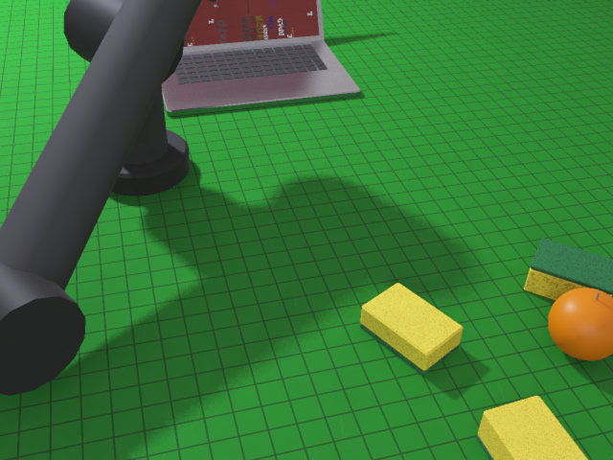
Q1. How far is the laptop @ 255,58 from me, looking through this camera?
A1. It's 125.5 centimetres away.

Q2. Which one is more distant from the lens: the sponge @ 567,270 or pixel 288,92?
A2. Pixel 288,92 lies farther out.

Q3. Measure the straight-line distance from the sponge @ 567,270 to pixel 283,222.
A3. Roughly 34.8 centimetres.

